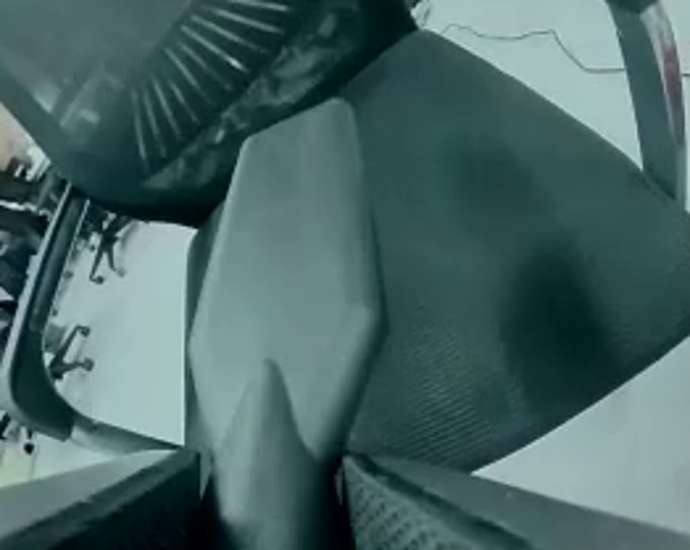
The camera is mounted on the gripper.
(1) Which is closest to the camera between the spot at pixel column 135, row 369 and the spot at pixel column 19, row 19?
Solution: the spot at pixel column 19, row 19
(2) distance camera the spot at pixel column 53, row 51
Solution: 39.3 cm
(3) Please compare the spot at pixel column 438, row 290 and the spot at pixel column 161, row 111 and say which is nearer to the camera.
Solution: the spot at pixel column 438, row 290
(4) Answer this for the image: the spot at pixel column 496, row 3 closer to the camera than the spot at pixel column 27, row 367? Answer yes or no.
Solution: no
